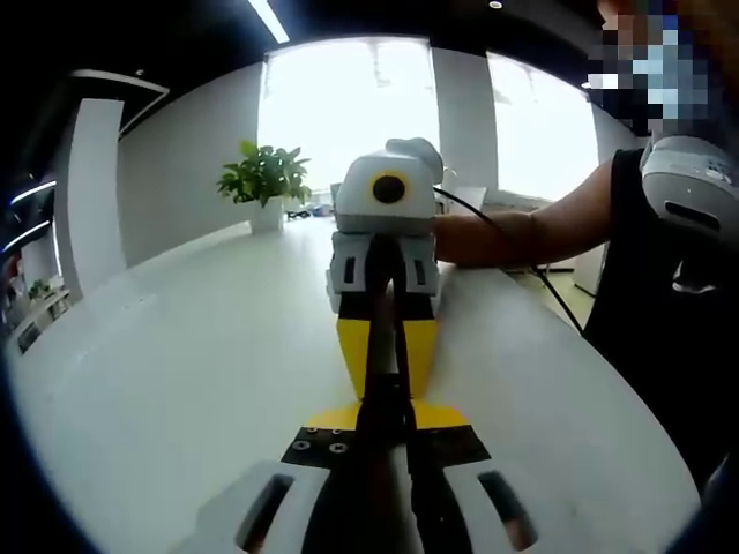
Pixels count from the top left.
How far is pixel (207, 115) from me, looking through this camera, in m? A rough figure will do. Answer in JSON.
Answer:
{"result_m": 1.59}
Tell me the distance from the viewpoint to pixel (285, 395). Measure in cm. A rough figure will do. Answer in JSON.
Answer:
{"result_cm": 14}
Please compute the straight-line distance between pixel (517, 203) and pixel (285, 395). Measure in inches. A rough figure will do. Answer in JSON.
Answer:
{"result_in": 105}
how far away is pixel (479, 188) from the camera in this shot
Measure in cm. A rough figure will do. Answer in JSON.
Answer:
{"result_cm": 139}
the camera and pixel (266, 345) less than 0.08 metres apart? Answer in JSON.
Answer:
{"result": false}
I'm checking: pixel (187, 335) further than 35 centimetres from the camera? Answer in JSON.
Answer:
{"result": false}
